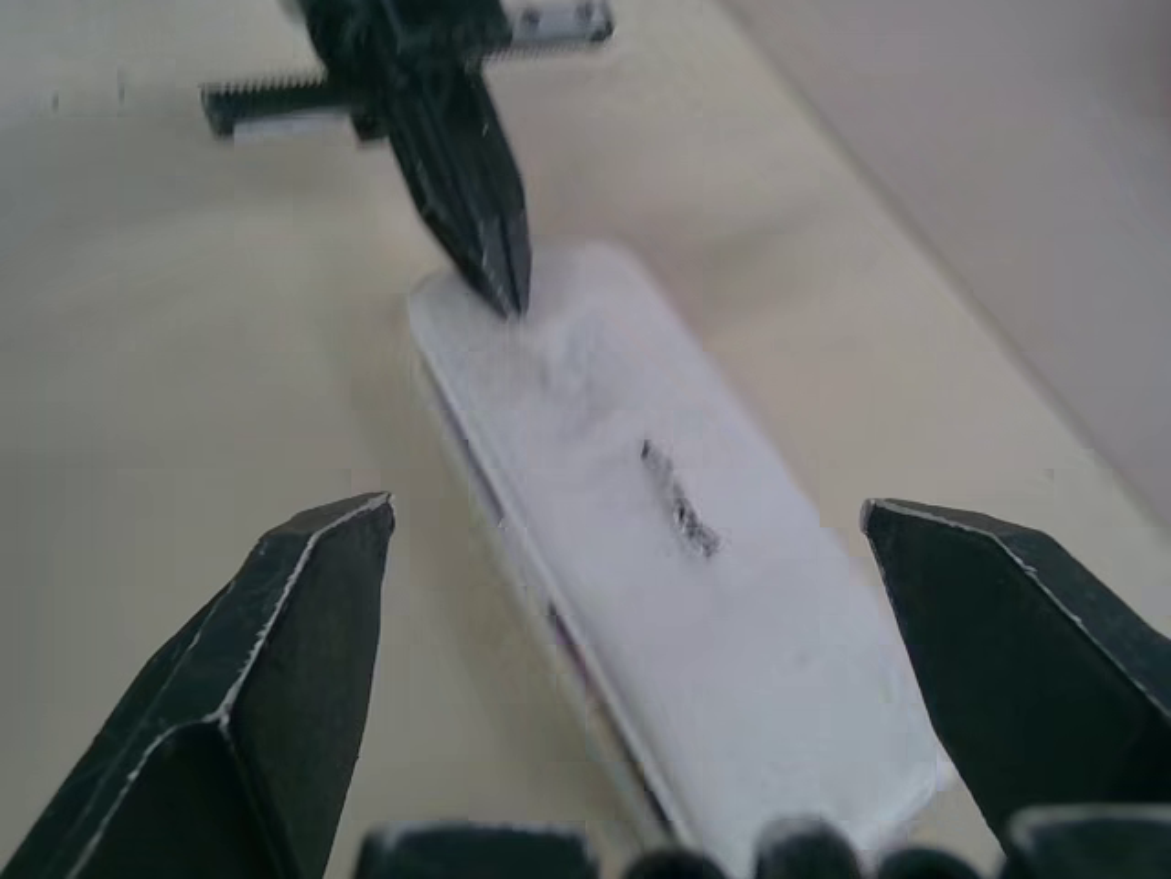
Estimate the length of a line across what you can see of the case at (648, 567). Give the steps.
Physical span: about 8.6 cm
Edges: (533, 629), (798, 488)
Apparent span = sqrt((798 - 533)^2 + (629 - 488)^2) = 300 px
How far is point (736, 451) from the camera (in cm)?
21.2
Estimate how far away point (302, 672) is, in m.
0.069
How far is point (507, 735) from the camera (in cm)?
19.3
